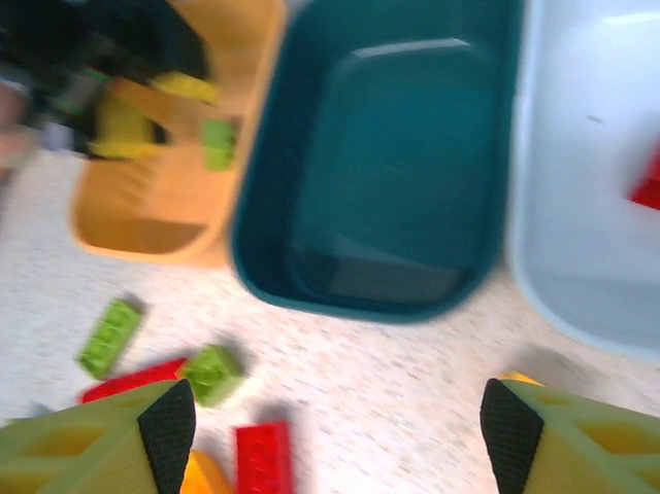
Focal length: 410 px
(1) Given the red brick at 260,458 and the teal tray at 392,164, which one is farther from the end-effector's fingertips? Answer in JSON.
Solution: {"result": "teal tray"}
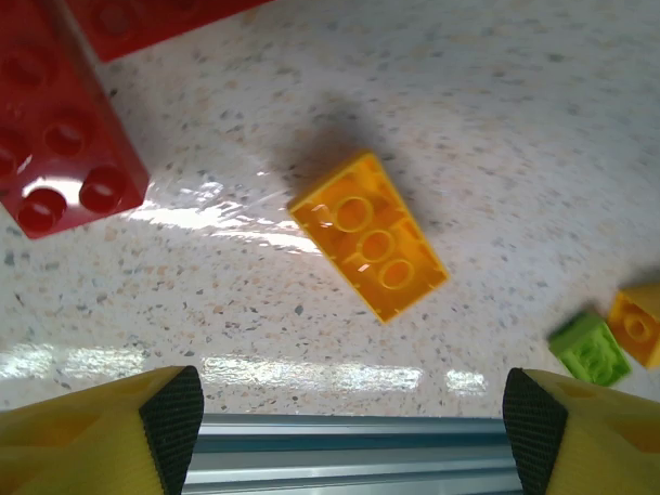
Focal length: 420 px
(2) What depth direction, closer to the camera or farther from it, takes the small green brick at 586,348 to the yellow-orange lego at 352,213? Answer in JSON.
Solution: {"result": "closer"}
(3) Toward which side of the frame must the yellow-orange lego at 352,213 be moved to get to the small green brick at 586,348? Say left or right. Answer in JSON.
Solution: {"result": "right"}
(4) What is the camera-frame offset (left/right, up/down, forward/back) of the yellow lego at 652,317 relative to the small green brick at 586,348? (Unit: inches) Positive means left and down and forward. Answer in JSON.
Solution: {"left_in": -0.9, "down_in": -0.8, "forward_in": -0.7}
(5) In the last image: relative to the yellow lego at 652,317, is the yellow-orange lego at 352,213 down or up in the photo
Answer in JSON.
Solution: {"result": "up"}
